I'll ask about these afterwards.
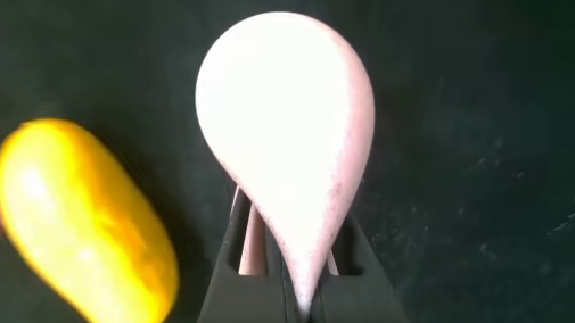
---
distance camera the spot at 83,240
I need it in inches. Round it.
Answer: The camera is 6 inches from the spot at 83,240.
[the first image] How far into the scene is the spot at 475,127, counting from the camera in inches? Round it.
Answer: 7 inches or so.
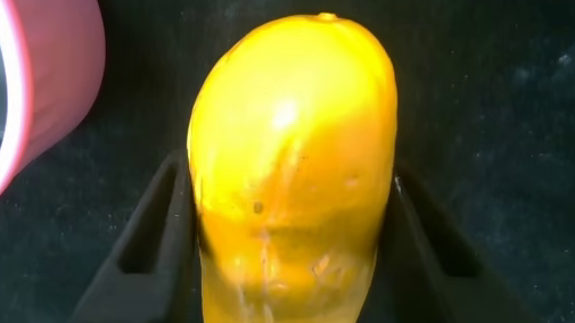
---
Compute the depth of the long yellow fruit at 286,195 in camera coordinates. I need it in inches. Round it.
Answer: The depth is 4 inches.
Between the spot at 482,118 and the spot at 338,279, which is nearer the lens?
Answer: Pretty sure it's the spot at 338,279.
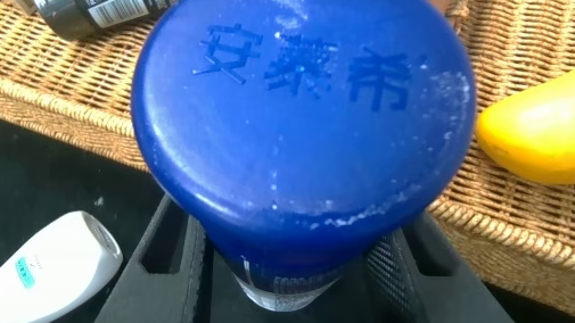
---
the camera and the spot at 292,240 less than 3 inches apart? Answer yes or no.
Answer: Yes
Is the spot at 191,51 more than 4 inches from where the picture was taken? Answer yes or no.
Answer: No
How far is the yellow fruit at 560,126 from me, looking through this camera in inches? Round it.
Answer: Maybe 7 inches.
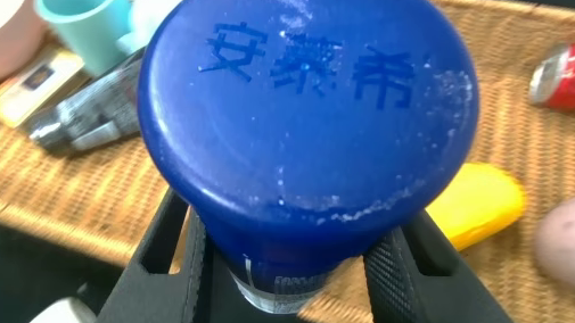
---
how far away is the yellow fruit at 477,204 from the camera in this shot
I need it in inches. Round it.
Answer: It's roughly 11 inches from the lens.
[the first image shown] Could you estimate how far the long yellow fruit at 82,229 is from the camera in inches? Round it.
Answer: It's roughly 6 inches from the lens.
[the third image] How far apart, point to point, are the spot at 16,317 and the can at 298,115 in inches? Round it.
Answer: It comes to 8 inches.
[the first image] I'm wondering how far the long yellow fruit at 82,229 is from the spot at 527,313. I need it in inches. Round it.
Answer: Roughly 9 inches in a straight line.
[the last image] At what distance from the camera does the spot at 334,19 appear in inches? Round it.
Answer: Maybe 3 inches.
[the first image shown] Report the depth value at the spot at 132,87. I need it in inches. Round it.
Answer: Close to 7 inches.
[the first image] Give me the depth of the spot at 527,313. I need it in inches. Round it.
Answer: The depth is 8 inches.
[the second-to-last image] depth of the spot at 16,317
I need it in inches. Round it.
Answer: Looks like 7 inches.
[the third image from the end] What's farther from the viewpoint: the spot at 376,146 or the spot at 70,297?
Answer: The spot at 70,297 sits farther back.
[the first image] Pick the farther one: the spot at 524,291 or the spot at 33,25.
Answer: The spot at 524,291 is further away.
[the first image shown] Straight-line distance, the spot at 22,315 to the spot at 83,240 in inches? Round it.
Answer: Roughly 5 inches.
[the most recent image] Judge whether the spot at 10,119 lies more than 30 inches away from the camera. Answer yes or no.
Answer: No
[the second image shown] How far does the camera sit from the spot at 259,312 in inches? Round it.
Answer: I'd say 4 inches.
